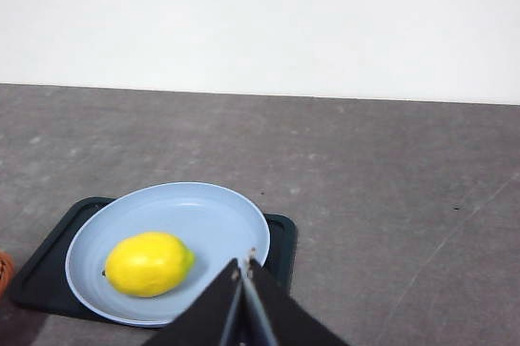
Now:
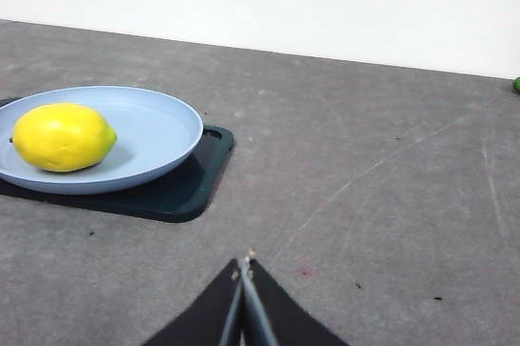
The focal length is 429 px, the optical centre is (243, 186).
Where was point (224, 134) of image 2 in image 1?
[286, 225]
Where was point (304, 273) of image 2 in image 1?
out of view
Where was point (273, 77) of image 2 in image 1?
[320, 134]
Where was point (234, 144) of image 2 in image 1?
[296, 234]
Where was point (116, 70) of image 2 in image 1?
[170, 143]
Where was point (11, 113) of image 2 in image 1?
[93, 229]
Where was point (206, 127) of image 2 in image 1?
[268, 217]
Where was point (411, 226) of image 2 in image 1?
[482, 329]
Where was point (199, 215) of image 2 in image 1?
hidden
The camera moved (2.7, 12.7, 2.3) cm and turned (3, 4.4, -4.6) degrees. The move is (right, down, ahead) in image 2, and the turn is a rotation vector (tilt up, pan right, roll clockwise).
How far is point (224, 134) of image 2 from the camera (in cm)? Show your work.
Match in image 1: (286, 225)
Lens distortion: small
Corrected for the turn = (286, 225) rotated by (-3, -4.4, 4.6) degrees = (249, 250)
Shift in y = 250 − 134 = 116 px
Pixels from centre = 250 − 186 = 64 px
Depth = (focal length × move down − pixels from centre × move ahead) / shift = (429 × 12.7 − 64 × 2.3) / 116 = (5448.3 − 147.2) / 116 = 5301.1 / 116 = 45.7 cm
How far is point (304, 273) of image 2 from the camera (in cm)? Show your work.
Match in image 1: out of view, so can't triangulate
Estimated depth ≈ 30.6 cm
